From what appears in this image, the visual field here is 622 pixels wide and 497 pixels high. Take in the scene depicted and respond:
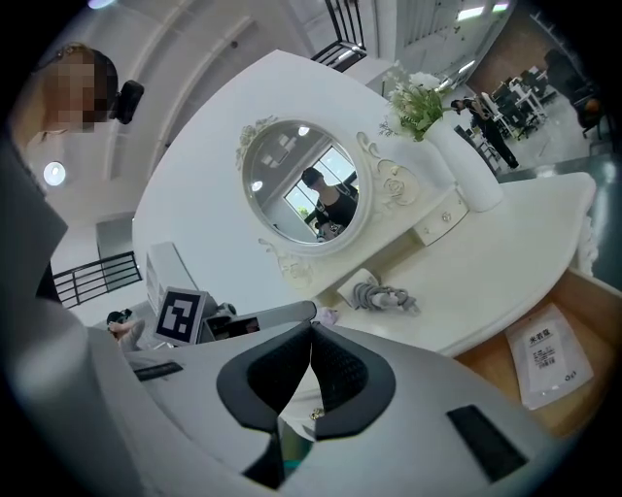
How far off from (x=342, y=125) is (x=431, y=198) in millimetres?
392

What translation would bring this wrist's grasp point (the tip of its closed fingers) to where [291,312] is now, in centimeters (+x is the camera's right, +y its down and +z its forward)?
(-1.4, 1.2, 3.2)

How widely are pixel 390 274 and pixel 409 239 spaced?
15.2cm

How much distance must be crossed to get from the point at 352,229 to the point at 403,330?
0.357m

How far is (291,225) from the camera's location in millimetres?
603

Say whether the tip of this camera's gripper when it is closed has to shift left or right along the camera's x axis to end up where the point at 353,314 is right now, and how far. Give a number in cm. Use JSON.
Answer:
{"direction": "right", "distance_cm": 11.4}

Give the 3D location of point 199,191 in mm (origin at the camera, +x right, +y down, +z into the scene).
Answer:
(-702, -350, 756)

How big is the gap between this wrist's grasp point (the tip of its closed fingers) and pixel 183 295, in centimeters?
13.5

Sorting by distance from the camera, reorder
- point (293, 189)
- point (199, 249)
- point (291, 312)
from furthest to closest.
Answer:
point (199, 249), point (293, 189), point (291, 312)

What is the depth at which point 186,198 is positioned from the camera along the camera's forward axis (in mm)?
831

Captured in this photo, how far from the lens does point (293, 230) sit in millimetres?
603

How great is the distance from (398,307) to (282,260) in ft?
1.624

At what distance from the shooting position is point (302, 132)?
1.628 ft

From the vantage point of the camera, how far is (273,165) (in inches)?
22.63

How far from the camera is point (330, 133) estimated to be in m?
0.443

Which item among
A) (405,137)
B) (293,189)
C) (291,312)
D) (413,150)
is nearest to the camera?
(291,312)

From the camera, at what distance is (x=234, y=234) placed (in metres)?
0.704

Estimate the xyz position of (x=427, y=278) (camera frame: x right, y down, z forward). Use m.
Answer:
(0.237, 0.063, 0.254)

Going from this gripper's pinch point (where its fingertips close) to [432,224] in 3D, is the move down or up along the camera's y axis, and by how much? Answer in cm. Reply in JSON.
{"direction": "up", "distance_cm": 11.2}

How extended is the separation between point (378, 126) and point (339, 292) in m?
0.560

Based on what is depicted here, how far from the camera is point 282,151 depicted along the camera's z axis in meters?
0.548

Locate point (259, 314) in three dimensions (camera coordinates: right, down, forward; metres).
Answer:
(-0.052, 0.066, 0.131)

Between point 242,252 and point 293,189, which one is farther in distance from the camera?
point 242,252

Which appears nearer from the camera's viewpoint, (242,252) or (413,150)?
(413,150)

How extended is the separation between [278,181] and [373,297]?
1.846 feet

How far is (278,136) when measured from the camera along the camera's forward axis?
0.531m

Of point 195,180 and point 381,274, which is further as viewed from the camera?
point 195,180
